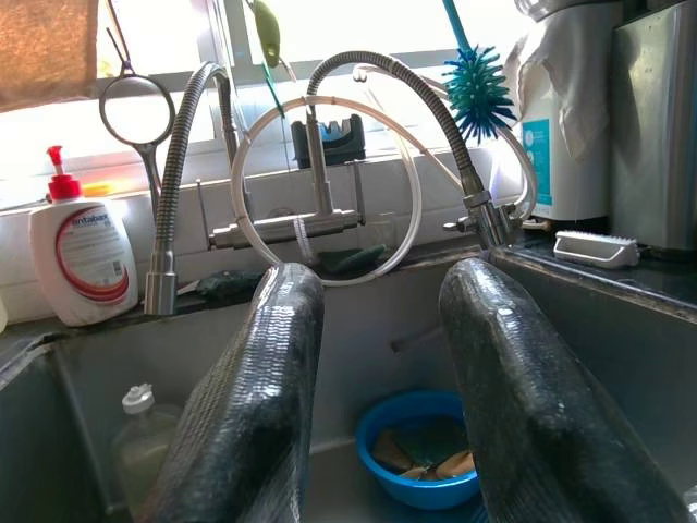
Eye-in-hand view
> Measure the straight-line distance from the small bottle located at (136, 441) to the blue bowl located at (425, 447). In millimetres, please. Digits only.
316
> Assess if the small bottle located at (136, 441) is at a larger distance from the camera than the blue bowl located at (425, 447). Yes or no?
No.
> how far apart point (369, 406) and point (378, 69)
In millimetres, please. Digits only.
412
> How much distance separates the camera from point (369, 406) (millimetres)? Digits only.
572
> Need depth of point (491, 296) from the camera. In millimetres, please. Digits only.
80
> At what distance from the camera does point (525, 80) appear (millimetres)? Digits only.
503
